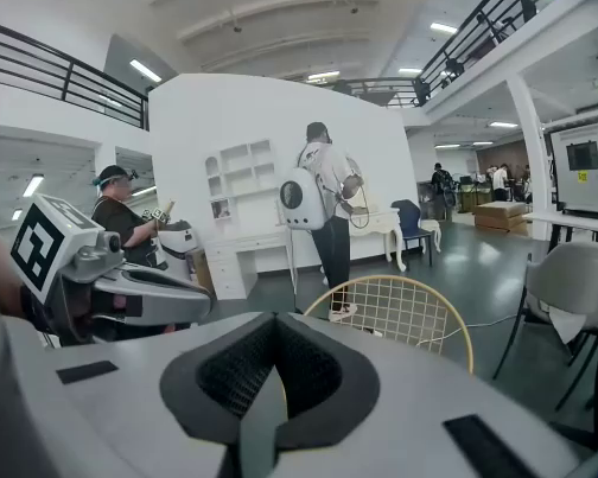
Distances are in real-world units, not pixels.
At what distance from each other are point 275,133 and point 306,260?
1806 mm

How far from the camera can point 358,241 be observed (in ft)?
8.00

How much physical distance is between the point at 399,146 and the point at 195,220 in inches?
124.87

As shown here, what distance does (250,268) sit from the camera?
7.721 ft

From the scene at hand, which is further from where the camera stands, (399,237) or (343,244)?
(399,237)

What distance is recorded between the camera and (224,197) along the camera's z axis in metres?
2.17

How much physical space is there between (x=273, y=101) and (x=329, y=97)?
78.2 cm

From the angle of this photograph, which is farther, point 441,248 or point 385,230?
point 441,248

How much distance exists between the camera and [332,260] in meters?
1.31

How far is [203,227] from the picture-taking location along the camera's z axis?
2.44 m

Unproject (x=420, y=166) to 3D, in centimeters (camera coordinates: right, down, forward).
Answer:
(353.8, -200.0, 449.5)

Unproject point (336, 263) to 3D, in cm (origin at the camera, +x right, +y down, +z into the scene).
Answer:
(27.6, 18.4, 131.8)

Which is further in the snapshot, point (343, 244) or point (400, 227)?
point (400, 227)

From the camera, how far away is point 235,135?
2172 mm

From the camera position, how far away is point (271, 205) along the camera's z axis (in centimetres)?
235.9

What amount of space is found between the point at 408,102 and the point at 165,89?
539.5 cm

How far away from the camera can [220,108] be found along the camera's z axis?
209.0cm

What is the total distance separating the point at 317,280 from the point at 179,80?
3892 mm

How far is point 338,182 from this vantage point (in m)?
1.24

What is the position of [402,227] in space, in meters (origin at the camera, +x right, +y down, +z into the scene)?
(1.326, -0.137, 2.162)

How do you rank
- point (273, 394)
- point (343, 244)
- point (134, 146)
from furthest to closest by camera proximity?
point (134, 146)
point (343, 244)
point (273, 394)

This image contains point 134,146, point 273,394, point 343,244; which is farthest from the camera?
point 134,146

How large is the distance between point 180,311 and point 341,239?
1.22 meters
